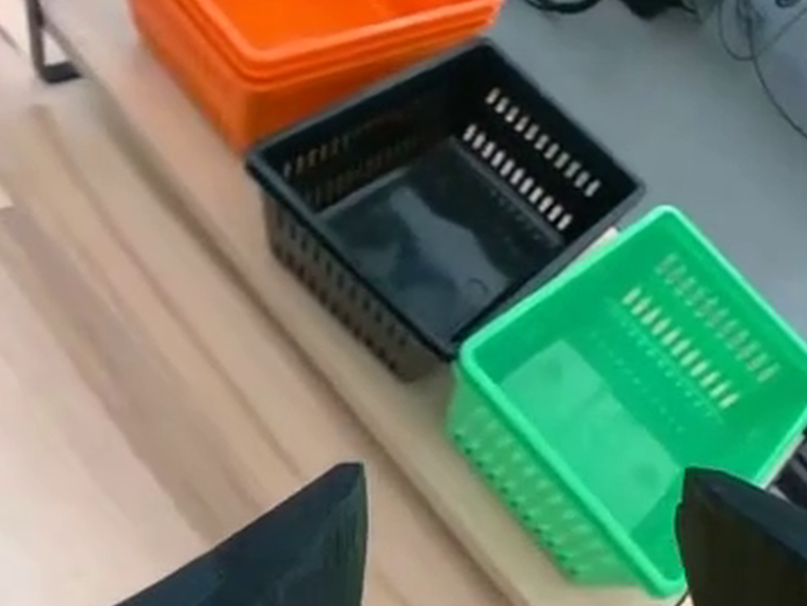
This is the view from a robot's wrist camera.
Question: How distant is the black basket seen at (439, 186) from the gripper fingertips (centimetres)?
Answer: The fingertips are 29.5 centimetres from the black basket seen at (439, 186).

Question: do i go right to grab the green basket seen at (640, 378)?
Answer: yes

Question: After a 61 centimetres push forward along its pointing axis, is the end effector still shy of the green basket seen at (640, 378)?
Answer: no

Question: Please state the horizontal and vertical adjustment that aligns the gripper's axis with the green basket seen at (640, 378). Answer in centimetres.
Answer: Aligning the claw with the green basket seen at (640, 378) in the gripper frame takes 7.8 centimetres right and 8.2 centimetres down.

